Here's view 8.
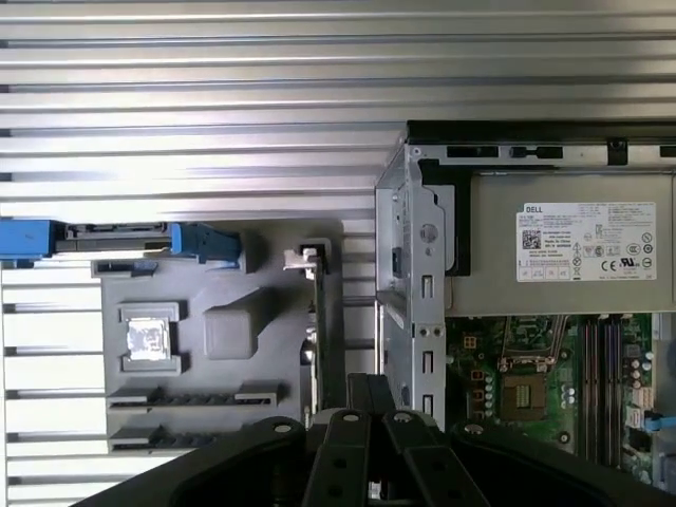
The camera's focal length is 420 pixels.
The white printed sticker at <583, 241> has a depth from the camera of 225mm.
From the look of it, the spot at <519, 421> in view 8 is 369mm from the camera.
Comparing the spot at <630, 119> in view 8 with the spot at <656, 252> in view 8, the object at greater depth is the spot at <630, 119> in view 8.
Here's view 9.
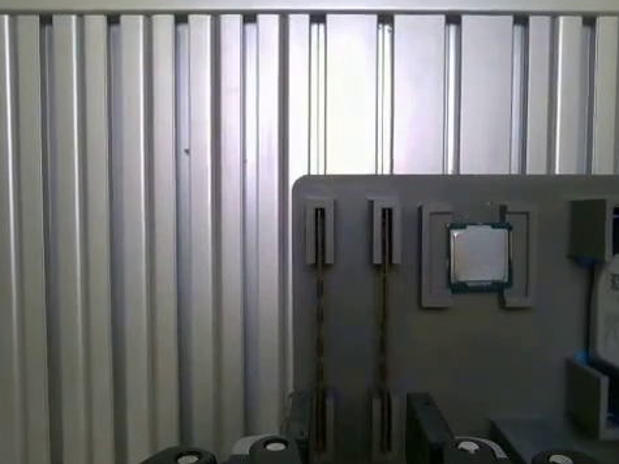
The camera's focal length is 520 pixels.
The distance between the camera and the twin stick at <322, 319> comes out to 294mm.
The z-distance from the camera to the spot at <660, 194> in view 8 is 225mm.
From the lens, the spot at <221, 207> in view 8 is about 378mm away.
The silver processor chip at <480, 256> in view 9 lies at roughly 282mm from the camera.
